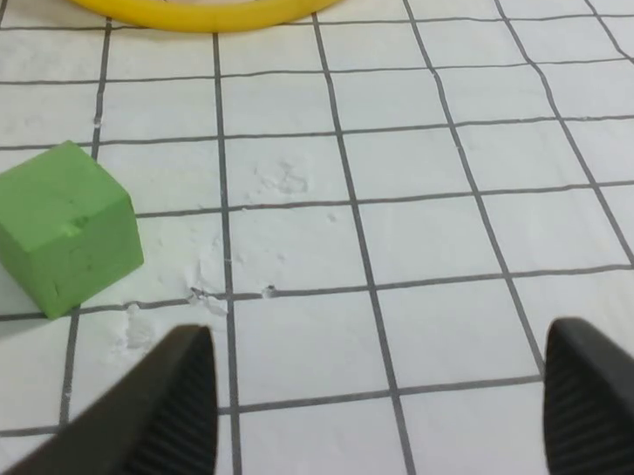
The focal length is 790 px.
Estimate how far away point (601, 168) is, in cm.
30.8
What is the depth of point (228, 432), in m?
0.220
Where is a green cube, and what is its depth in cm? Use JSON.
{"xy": [53, 203], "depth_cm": 23.1}
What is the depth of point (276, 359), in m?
0.237
